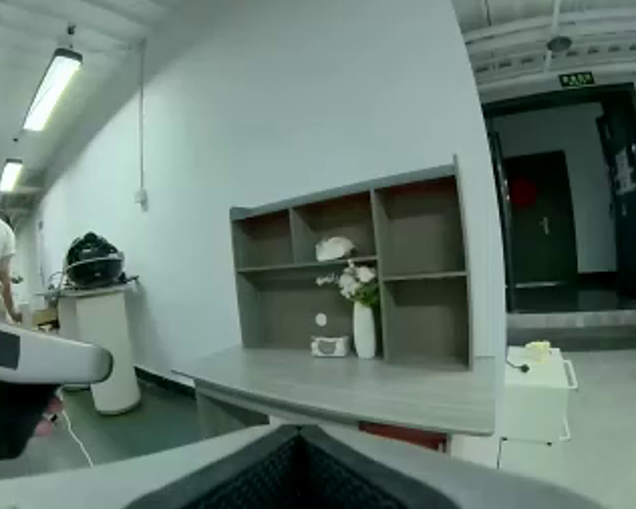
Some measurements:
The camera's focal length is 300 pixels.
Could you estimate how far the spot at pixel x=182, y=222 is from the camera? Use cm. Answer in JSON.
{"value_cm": 156.2}

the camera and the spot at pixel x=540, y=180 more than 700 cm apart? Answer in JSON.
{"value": false}

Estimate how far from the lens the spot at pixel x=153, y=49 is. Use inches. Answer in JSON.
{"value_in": 68.4}

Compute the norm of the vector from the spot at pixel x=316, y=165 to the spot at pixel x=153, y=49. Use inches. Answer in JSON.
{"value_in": 66.3}

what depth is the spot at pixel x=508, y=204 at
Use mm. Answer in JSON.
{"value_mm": 3331}

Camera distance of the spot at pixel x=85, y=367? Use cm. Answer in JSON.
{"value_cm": 14.6}

